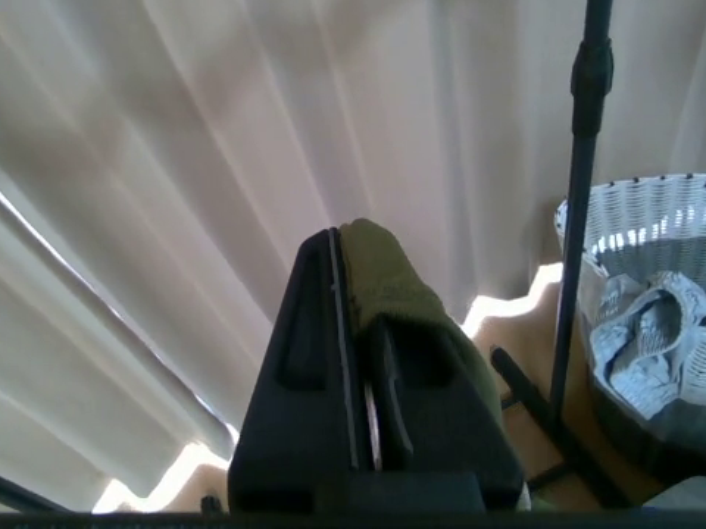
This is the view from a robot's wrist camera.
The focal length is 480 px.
[INFO] pixel [59, 459] z distance from camera: 97.4 centimetres
[INFO] pixel [243, 36] distance to camera: 57.6 centimetres
[INFO] pixel [202, 425]-pixel [240, 254] closer to camera: pixel [240, 254]
[INFO] line length pixel [243, 36] to pixel [59, 459]: 94.1 centimetres
[INFO] viewer distance to pixel [165, 460]: 111.3 centimetres
[INFO] pixel [240, 254]–pixel [165, 460] distance: 63.9 centimetres
